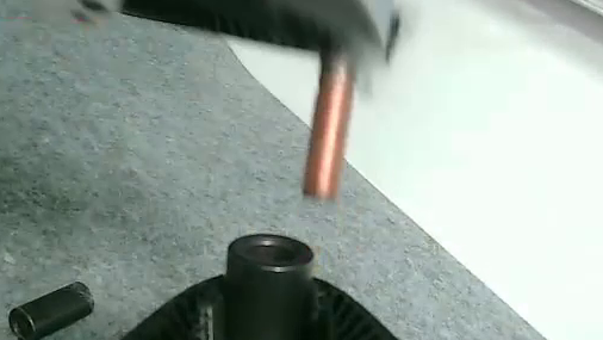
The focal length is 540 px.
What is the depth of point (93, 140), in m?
0.399
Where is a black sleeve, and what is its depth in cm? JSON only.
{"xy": [266, 325], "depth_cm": 11.3}
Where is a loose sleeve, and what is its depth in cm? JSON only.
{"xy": [49, 311], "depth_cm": 24.7}
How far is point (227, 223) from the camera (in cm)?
38.8
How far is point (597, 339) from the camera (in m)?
0.437
